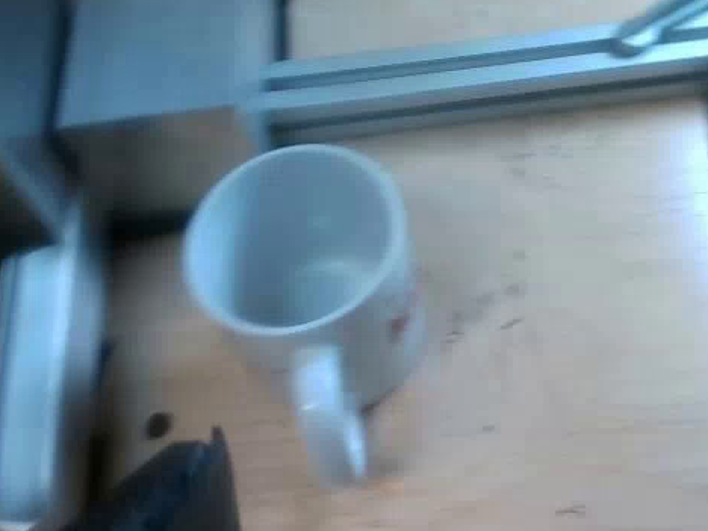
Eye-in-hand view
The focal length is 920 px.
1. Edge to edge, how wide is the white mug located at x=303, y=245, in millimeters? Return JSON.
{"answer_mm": 72}
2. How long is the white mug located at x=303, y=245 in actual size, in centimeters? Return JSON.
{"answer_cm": 11.9}
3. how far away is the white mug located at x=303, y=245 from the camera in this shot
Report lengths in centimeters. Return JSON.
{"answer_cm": 41.5}
